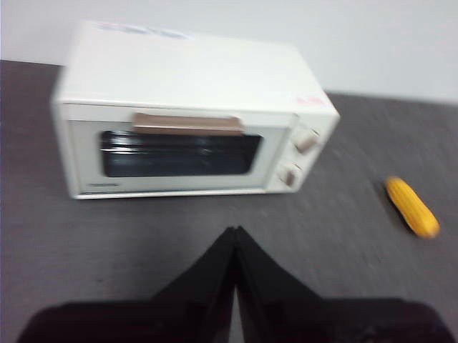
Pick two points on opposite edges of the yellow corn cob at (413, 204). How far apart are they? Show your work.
Actual size ≈ 4.2 cm
Endpoints: (402, 214), (420, 199)
Apparent size = √((420 - 402)² + (214 - 199)²) = 23 px
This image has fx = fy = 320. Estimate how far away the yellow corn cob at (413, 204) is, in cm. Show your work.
Distance from the camera = focal length × actual size / apparent size = 320 × 4.2 / 23 = 58.4 cm
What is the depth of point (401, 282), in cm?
51.8
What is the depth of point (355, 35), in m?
0.793
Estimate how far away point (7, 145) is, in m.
0.552
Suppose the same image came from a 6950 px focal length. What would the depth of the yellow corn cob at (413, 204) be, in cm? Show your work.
Distance from the camera = focal length × actual size / apparent size = 6950 × 4.2 / 23 = 1269.1 cm
